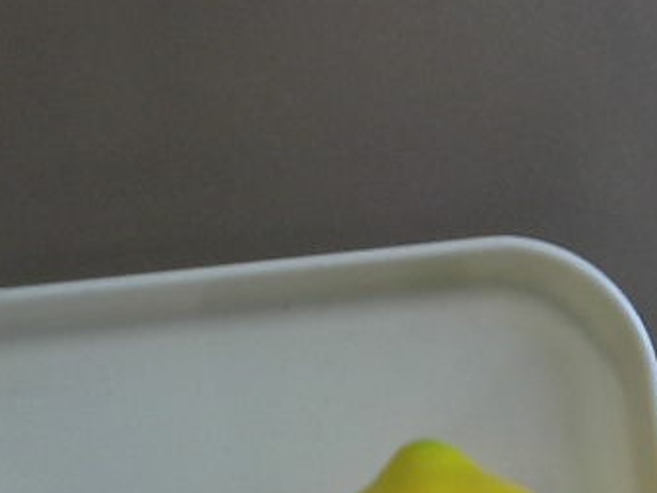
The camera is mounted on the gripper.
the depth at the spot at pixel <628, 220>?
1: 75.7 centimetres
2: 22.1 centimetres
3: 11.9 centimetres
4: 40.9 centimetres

2

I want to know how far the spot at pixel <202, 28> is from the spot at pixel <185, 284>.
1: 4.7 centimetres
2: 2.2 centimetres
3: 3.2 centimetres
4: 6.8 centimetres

4

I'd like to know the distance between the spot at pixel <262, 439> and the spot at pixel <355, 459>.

2.3 centimetres

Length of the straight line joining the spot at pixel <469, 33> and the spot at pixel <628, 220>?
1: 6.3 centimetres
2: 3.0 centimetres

1

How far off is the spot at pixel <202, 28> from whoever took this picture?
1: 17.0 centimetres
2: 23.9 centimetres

2

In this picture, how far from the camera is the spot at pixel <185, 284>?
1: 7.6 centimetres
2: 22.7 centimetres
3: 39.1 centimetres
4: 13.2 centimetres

2

